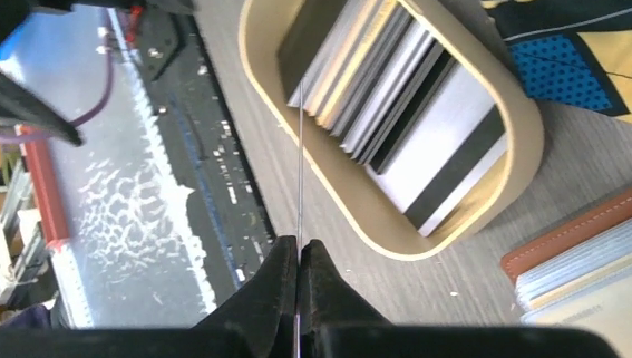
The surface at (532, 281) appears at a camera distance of 0.218 metres.
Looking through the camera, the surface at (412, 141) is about 0.259 metres away.
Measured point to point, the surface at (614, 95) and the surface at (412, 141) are 0.094 metres apart.
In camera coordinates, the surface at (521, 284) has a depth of 0.223 metres.
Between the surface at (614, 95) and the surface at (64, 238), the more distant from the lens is the surface at (64, 238).
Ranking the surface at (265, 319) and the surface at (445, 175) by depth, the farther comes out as the surface at (445, 175).
